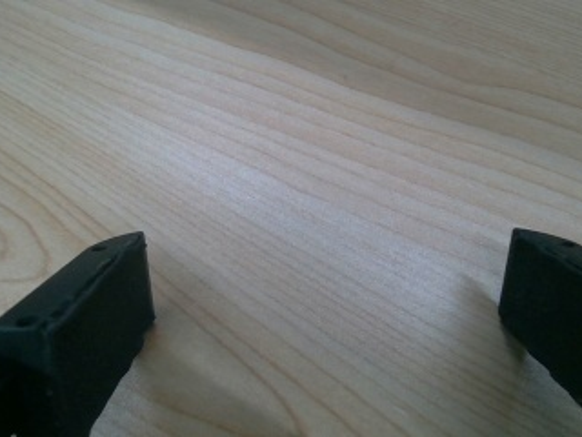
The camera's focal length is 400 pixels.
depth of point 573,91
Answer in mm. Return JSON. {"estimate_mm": 134}
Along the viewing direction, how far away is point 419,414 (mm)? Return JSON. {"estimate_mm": 88}
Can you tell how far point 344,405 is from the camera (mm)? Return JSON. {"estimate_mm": 89}
